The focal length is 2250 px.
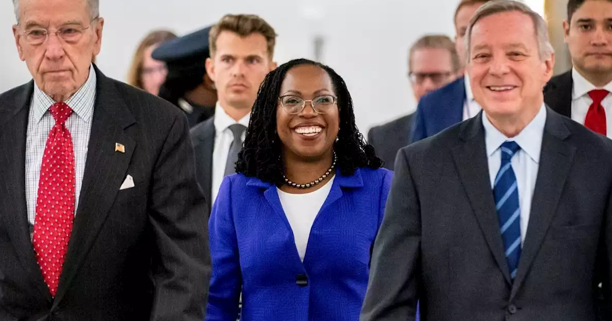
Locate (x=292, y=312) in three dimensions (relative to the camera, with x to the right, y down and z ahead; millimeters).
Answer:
(-49, 556, 8219)

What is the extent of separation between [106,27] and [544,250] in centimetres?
1047

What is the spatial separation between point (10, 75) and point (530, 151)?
9672mm

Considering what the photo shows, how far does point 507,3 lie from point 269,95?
1843 millimetres

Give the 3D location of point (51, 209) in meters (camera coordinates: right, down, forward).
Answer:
(-0.82, 0.16, 7.25)

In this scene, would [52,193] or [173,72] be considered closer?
[52,193]

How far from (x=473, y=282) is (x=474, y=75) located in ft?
2.77

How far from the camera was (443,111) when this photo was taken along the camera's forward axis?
10414 mm

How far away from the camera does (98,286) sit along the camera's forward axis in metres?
7.29

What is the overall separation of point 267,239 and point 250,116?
1027 millimetres

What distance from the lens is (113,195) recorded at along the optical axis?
7265mm

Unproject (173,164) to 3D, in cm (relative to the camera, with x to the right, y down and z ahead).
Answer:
(-44, 1, 752)

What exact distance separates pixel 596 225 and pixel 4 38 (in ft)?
33.1

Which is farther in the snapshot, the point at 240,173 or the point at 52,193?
the point at 240,173

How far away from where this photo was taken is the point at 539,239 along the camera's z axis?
6.62 metres

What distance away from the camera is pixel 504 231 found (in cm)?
678

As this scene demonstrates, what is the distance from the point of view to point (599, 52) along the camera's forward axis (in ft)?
31.3

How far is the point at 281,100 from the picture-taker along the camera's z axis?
8.88 metres

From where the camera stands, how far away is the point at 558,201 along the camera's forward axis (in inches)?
264

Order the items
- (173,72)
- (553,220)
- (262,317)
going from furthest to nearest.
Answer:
(173,72)
(262,317)
(553,220)

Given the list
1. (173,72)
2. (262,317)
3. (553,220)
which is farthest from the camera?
(173,72)

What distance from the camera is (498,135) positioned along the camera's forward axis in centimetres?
711
